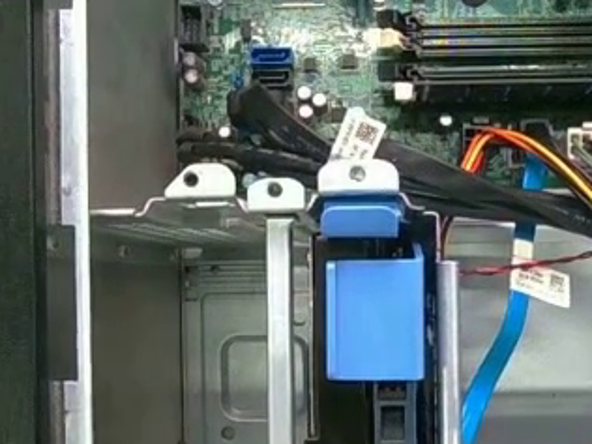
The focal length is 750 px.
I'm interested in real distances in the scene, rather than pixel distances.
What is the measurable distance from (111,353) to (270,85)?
0.423 feet

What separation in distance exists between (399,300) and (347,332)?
0.044ft

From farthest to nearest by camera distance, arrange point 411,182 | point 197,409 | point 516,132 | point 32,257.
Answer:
point 197,409 → point 516,132 → point 411,182 → point 32,257

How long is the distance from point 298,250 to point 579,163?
0.14 meters

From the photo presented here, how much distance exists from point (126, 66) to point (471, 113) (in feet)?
0.44

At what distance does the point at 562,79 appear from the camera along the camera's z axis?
0.27 meters

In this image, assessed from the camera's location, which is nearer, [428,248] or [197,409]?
[428,248]

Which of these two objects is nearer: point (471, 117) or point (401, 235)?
point (401, 235)

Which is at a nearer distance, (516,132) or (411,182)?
(411,182)

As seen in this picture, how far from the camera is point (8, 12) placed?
0.16 m

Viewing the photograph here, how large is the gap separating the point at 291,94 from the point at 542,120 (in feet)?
0.33

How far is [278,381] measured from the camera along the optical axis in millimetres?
165

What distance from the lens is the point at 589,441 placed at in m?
0.30

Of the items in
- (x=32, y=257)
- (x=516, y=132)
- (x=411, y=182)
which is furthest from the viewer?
(x=516, y=132)

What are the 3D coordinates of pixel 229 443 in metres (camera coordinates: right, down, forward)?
(-0.028, 0.095, 0.315)

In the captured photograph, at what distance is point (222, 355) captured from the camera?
0.32 m

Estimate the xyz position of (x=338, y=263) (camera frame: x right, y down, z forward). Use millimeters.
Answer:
(9, 9, 161)

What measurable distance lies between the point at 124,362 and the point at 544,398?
6.97 inches

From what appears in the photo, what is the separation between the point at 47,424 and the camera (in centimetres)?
15.4

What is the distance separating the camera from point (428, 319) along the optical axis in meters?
0.17

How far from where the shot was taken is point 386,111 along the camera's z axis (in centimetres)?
30.5

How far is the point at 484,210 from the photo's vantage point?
0.24m

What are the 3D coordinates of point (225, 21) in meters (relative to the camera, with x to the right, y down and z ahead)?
(-0.028, -0.082, 0.317)
